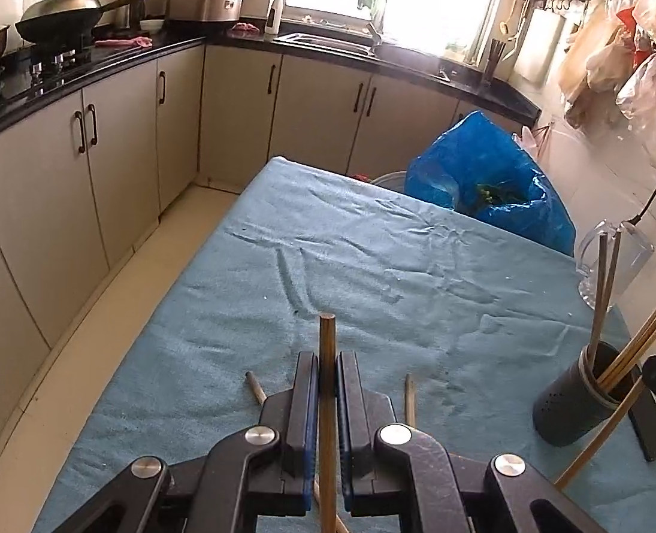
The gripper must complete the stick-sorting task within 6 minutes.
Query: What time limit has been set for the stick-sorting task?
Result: 6 minutes
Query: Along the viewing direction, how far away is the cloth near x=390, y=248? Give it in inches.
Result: 20.1 inches
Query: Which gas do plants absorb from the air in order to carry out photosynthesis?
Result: Plants absorb carbon dioxide for photosynthesis.
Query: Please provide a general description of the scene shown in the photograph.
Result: The photograph shows a kitchen with pale cabinets, dark countertops and a sink beneath a bright window. In the foreground, a black two-jawed gripper holds a wooden stick above a cloth-covered table. A plastic bag, a glass vessel with a handle and a dark holder containing sticks are also visible.
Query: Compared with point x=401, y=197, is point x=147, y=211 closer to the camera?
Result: no
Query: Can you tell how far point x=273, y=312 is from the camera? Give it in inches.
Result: 15.0 inches
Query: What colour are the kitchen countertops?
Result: The kitchen countertops are black.
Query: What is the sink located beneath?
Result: The window
